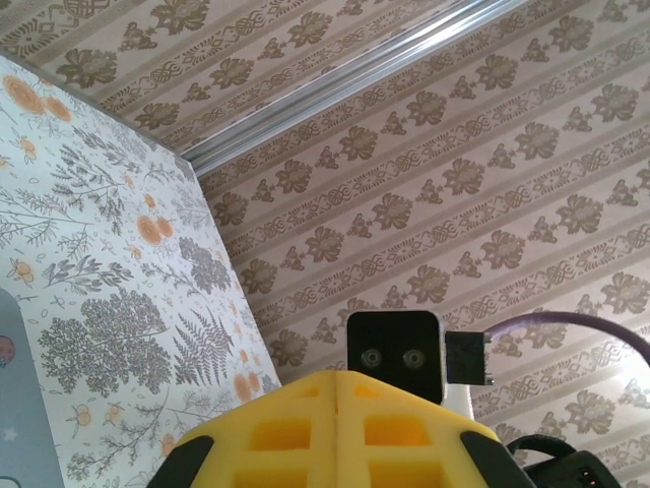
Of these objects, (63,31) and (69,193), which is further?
(63,31)

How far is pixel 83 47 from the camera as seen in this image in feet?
1.488

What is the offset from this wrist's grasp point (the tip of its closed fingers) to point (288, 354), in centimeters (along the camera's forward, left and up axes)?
(61.0, 7.2, -16.1)

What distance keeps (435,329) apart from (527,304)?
1.826ft

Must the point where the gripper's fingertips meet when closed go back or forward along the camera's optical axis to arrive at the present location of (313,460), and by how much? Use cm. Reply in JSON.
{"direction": "back", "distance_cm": 3.6}

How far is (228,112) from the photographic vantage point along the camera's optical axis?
0.695 metres

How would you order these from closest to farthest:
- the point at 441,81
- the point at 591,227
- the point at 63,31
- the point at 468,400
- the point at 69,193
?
1. the point at 468,400
2. the point at 69,193
3. the point at 63,31
4. the point at 591,227
5. the point at 441,81

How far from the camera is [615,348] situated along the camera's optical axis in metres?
0.616

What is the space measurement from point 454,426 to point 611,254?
0.715m

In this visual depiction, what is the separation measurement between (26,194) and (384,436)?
14.92 inches

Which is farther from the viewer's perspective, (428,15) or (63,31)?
(428,15)

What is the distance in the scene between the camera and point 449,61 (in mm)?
711

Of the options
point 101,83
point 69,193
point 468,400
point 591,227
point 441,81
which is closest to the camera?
point 468,400

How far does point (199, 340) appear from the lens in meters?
0.482

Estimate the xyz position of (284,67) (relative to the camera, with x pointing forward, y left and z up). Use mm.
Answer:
(648, 72, 291)

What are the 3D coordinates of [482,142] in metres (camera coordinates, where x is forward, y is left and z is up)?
(0.686, -0.269, 0.177)

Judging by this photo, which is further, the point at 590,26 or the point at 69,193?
the point at 590,26

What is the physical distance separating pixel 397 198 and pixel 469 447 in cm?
66.0

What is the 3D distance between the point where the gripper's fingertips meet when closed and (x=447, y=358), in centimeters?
8.8

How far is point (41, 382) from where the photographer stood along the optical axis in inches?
10.58

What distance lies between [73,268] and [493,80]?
695 millimetres

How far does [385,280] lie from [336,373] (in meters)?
0.611

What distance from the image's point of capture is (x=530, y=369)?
0.635 meters

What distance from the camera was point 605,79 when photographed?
0.659 metres

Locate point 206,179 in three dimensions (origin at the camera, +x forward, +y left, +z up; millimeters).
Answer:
(771, 238, 127)

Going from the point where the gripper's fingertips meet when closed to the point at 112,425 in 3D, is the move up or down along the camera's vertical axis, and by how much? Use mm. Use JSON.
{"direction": "down", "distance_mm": 107}

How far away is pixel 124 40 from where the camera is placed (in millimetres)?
468
